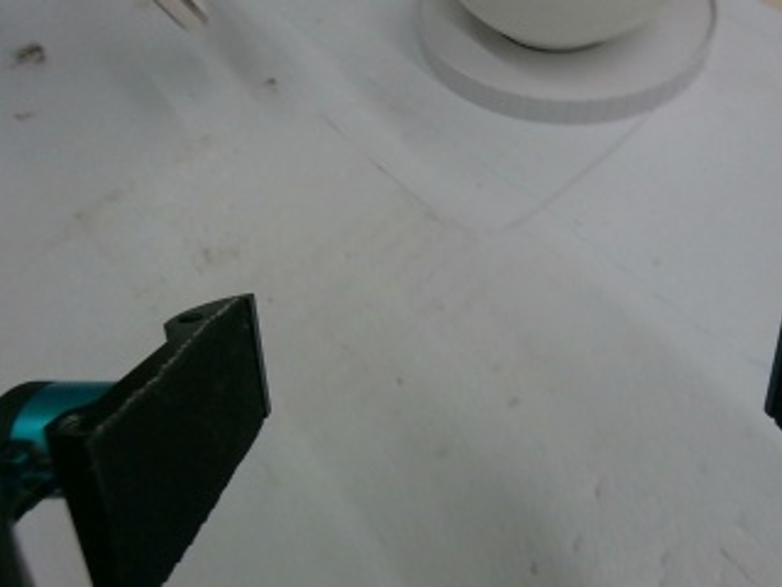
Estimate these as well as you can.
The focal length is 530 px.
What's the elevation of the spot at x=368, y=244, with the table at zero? It's 0.0 cm up.
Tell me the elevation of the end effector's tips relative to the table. I'd estimate 9.5 cm.
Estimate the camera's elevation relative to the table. The camera is at 19.6 cm.
